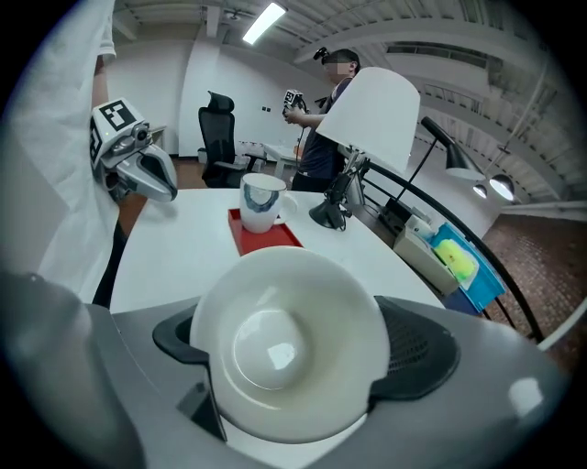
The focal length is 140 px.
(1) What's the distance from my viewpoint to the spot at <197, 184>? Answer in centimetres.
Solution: The spot at <197, 184> sits about 187.7cm away.
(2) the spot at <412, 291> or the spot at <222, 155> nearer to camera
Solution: The spot at <412, 291>.
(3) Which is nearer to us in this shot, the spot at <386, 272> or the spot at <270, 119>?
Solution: The spot at <386, 272>.
